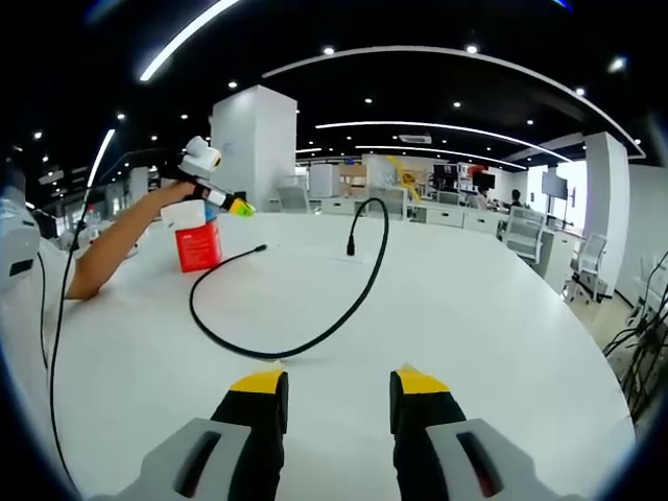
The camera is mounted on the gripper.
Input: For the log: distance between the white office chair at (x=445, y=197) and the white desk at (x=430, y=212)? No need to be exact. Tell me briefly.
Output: It's about 78 inches.
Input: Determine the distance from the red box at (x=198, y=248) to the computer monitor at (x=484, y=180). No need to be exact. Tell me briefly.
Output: The distance is about 227 inches.
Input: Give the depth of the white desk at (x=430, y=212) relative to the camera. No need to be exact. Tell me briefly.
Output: Roughly 82 inches.
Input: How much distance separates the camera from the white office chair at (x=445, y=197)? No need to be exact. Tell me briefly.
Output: That's 143 inches.
